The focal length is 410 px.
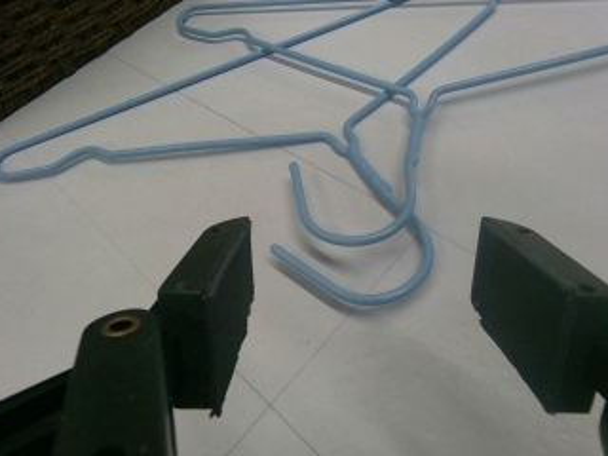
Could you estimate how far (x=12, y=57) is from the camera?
0.931 ft

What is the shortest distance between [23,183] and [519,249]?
26.9cm

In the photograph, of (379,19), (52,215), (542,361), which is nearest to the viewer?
(542,361)

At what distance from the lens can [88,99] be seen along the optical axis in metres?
0.286

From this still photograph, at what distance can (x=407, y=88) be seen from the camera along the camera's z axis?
0.223 meters

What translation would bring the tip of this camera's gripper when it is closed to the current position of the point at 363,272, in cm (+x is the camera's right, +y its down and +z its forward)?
(0.9, 1.1, 5.3)

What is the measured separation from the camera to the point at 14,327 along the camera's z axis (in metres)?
0.189

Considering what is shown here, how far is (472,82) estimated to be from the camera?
21.1cm

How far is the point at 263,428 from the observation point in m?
0.140

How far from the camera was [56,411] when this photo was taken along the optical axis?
66mm

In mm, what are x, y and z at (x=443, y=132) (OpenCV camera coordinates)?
(69, -47, 199)

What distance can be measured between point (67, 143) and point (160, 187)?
89 mm

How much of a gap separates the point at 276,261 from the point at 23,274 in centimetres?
12.8

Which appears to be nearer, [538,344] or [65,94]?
[538,344]

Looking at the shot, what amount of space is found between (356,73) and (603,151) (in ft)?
0.432

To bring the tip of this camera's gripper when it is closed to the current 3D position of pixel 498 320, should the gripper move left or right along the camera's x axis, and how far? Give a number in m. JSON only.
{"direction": "right", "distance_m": 0.028}

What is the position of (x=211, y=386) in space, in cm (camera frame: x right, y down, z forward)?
(-1.6, 2.8, 7.4)

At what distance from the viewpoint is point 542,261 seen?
0.074m

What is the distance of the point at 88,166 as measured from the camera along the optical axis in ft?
0.805

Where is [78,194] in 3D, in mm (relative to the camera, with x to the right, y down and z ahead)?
(-123, -18, 232)

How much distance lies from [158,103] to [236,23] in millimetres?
92

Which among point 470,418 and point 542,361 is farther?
point 470,418

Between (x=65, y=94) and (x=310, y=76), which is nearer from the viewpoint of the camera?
(x=310, y=76)

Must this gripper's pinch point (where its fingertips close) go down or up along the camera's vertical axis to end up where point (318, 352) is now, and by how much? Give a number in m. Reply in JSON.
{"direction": "down", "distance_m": 0.039}

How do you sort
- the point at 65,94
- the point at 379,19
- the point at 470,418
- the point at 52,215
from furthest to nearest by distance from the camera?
the point at 65,94, the point at 379,19, the point at 52,215, the point at 470,418

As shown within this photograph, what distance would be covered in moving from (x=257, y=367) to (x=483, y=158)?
13.2 cm

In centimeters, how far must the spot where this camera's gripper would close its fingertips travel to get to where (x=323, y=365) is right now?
5.6
